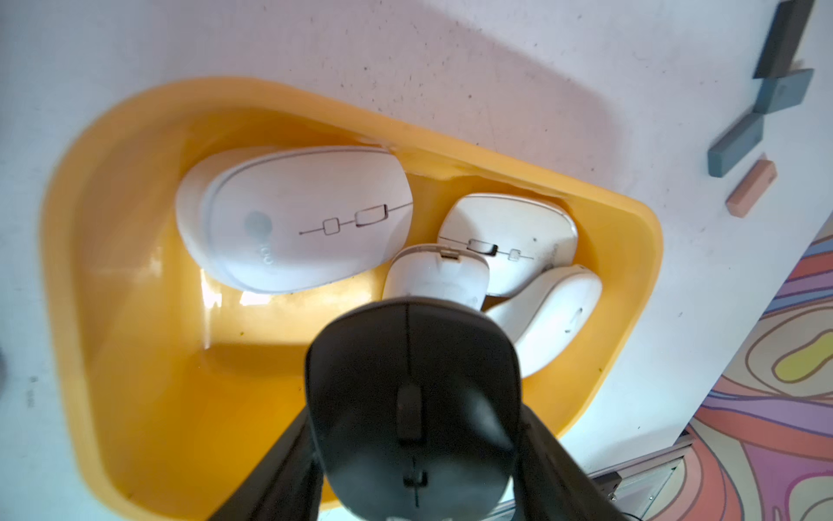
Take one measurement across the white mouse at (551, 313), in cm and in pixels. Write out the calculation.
Physical size ≈ 4.4 cm
Edges: (531, 283), (570, 342)
Apparent size = √((570 - 531)² + (342 - 283)²) = 71 px
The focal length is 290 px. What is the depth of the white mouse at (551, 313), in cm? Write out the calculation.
Depth = focal length × physical size / apparent size = 290 × 4.4 / 71 = 18.0 cm
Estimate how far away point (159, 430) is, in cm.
11.8
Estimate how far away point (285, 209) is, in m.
0.117
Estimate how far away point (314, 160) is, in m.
0.116
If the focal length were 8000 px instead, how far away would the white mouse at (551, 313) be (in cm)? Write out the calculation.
Depth = focal length × physical size / apparent size = 8000 × 4.4 / 71 = 495.8 cm
